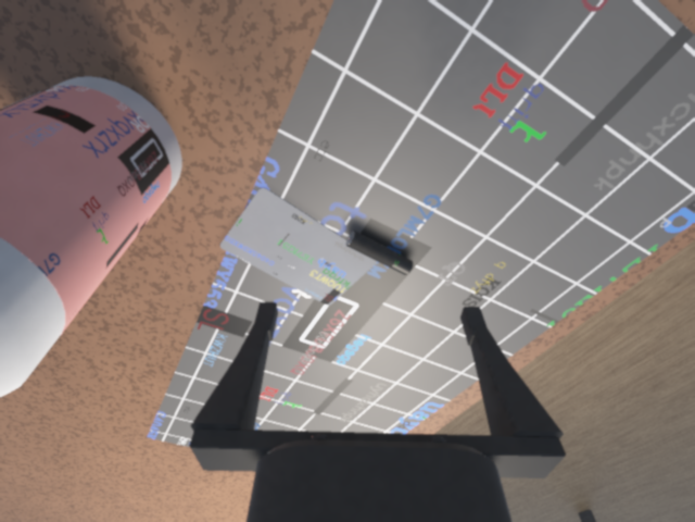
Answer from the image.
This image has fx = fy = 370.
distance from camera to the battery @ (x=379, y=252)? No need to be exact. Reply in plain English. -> Roughly 22 cm.
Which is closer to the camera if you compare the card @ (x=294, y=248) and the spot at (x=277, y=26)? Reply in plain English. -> The spot at (x=277, y=26), I think.
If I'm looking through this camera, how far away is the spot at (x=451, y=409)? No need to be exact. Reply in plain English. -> I'd say 36 cm.
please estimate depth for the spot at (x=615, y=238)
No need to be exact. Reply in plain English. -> Somewhere near 23 cm.
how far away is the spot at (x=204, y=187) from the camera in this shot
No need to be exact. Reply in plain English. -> The spot at (x=204, y=187) sits about 21 cm away.
